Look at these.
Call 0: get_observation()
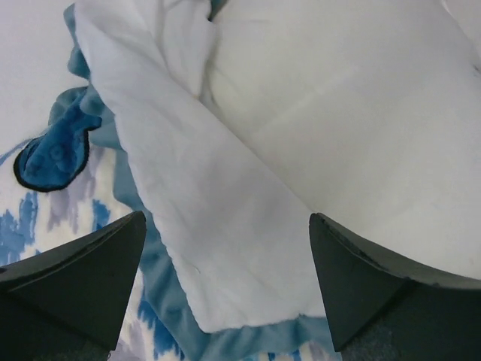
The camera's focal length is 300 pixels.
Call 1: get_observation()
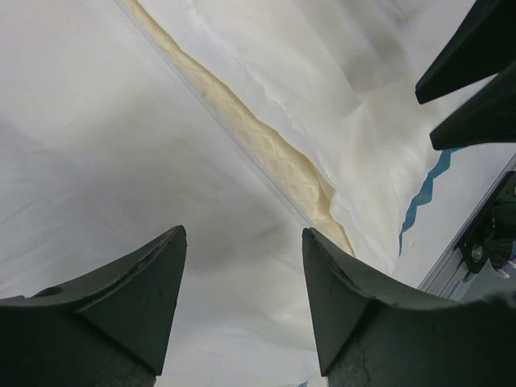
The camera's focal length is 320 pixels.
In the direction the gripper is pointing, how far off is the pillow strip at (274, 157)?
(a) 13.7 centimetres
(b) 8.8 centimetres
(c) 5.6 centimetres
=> b
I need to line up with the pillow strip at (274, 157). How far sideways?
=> Right 1.7 centimetres
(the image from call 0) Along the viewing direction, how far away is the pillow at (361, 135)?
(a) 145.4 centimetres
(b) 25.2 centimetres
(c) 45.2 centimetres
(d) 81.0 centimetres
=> b
